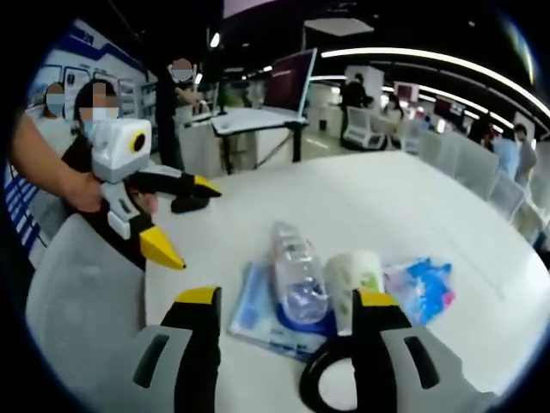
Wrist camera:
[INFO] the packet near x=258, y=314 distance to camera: 190 millimetres.
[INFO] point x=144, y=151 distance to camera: 168 millimetres.
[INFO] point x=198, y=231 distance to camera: 315 millimetres.
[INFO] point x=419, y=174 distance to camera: 603 millimetres.
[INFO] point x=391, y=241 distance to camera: 299 millimetres.
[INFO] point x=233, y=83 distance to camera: 3753 millimetres.
